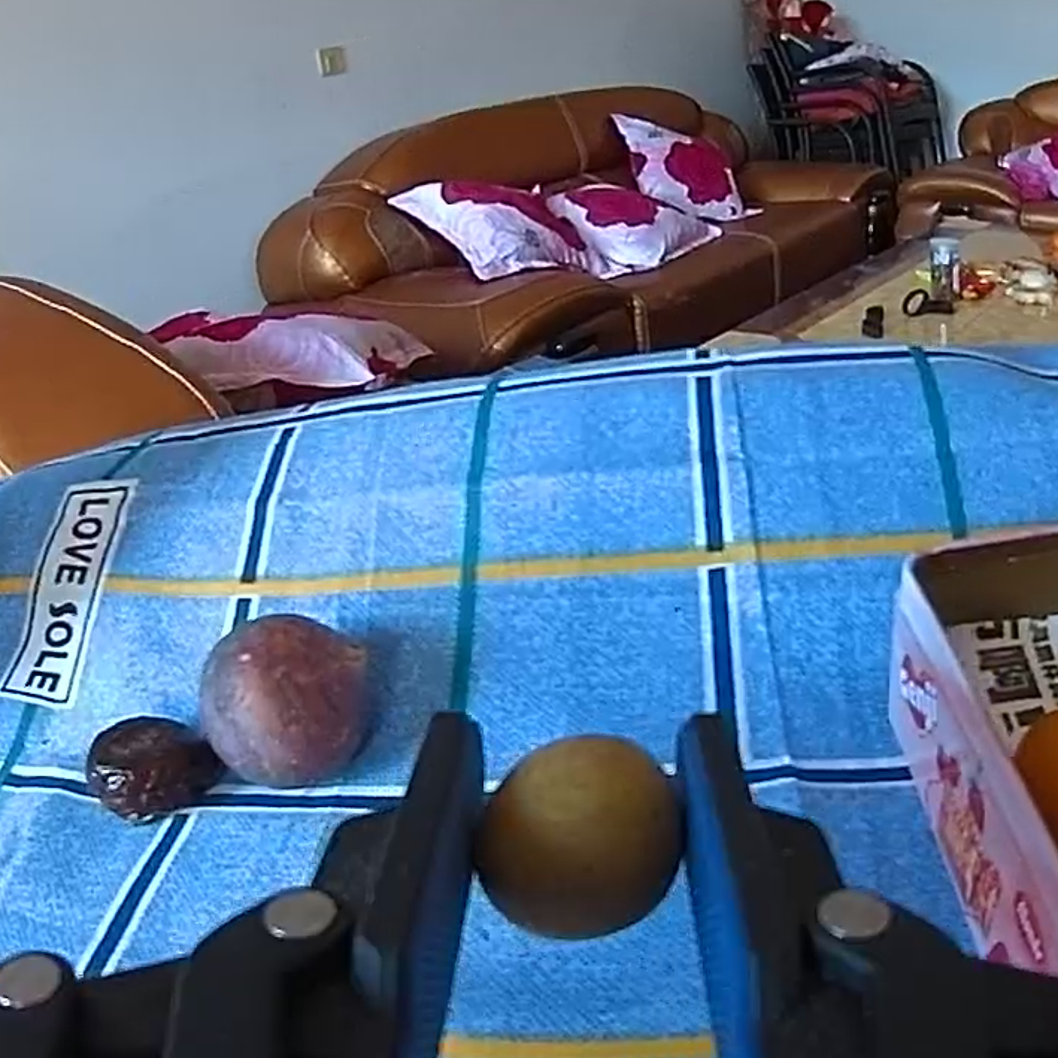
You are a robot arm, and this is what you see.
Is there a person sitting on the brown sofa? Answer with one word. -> No
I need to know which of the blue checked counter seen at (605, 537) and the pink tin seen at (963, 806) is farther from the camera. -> The blue checked counter.
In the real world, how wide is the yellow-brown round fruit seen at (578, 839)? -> 1.0 inches.
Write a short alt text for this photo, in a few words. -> Gripper holding fruit above a checked tablecloth
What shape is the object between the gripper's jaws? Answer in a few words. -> Round, like a ball
